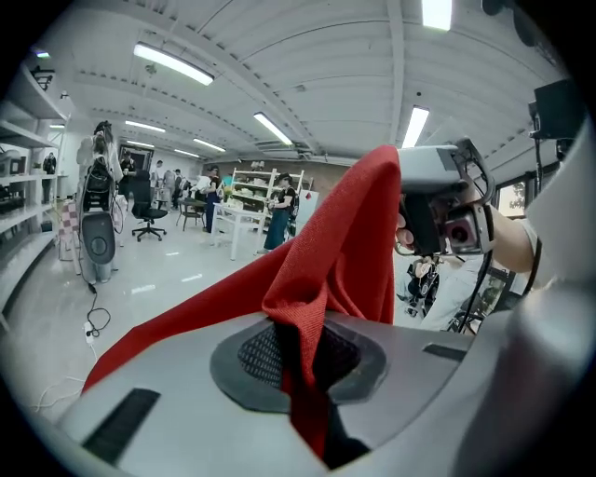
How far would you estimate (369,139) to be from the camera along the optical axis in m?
2.35

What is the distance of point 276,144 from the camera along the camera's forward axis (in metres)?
3.48

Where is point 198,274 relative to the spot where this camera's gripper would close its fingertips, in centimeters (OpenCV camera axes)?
(-109.8, 34.8, 133.3)

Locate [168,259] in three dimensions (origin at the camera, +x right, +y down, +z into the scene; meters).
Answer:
(-1.625, 0.255, 1.479)

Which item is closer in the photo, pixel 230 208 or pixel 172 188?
pixel 230 208

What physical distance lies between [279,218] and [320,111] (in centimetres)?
210.2

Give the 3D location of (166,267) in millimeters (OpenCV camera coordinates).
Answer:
(-1492, 330, 1319)

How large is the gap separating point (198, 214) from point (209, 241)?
934 mm

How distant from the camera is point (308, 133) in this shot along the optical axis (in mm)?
2837

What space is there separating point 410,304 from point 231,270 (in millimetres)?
2799

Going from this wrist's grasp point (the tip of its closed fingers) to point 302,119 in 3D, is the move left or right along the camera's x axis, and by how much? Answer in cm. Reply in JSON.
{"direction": "right", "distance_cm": 19.1}

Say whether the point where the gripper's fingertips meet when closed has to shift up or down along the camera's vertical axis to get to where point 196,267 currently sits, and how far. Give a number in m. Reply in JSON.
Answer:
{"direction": "down", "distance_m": 0.294}

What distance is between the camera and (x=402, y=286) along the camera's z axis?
209.1cm

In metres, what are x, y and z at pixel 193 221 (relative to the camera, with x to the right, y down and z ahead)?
(-2.784, -0.528, 3.463)

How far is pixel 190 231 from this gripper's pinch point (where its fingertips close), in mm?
3412

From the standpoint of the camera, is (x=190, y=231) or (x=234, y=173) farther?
(x=234, y=173)

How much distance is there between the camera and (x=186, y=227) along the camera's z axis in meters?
2.82

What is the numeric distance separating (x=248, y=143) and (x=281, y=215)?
3160 millimetres

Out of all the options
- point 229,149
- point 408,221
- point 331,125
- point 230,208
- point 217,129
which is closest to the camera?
point 408,221

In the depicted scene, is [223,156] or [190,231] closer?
[190,231]

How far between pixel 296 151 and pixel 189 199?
2.99 meters

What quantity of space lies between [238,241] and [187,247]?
3.515ft

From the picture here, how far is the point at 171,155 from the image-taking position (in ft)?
11.89

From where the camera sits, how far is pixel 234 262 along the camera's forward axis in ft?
6.48

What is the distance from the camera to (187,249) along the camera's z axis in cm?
192.1

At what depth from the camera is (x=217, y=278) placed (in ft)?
4.92

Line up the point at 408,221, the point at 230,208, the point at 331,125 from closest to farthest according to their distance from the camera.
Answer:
the point at 408,221 < the point at 230,208 < the point at 331,125
